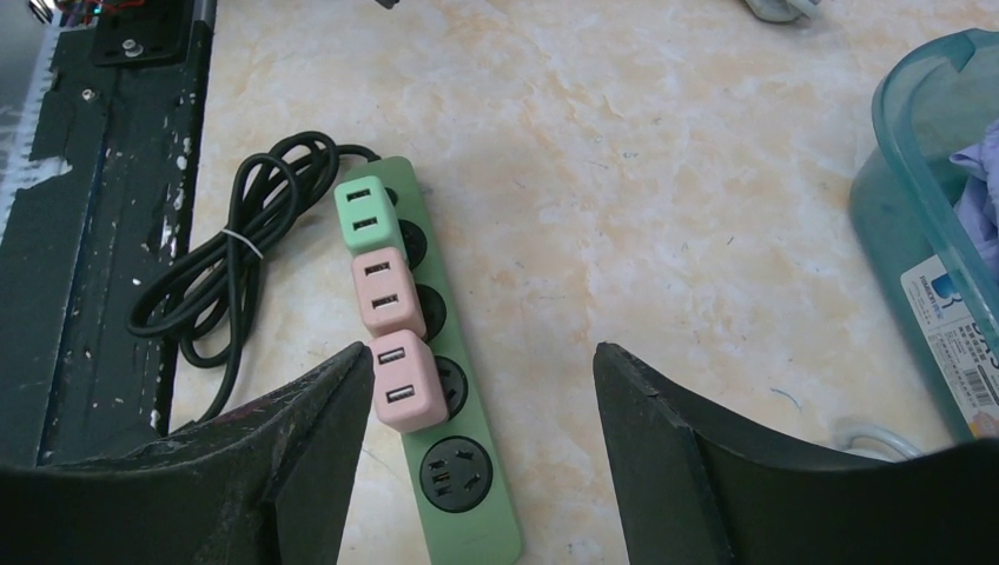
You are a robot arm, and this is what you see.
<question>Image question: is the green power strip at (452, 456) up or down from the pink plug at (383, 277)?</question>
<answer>Down</answer>
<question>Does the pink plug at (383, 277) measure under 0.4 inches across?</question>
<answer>No</answer>
